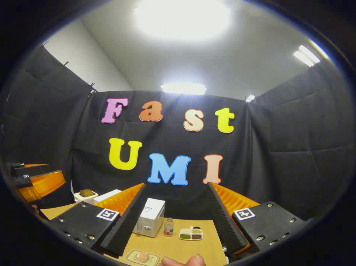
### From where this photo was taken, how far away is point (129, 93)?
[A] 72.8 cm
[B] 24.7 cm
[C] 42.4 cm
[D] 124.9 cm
D

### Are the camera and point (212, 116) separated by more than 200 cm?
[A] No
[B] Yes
A

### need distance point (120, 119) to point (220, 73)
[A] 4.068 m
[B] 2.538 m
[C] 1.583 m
B

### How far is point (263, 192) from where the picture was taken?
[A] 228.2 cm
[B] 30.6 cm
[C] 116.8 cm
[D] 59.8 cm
D

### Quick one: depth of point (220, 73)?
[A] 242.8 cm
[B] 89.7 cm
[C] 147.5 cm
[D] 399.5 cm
A

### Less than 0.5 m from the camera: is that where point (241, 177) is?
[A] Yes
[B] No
B

